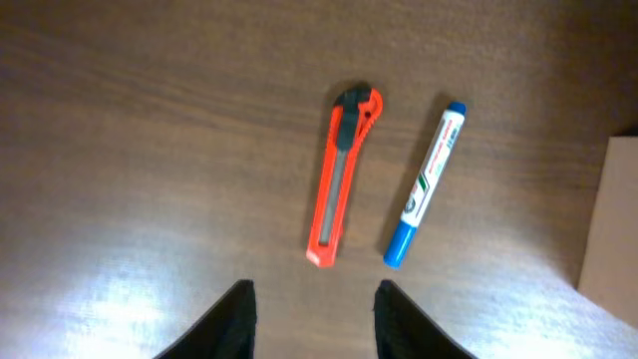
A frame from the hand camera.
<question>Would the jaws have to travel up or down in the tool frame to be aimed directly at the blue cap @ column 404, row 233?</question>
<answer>down</answer>
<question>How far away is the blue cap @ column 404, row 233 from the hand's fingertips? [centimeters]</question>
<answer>17.6 centimeters</answer>
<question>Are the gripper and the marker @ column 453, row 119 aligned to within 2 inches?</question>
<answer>nope</answer>
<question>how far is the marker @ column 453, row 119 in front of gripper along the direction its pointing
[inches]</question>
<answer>6.6 inches</answer>
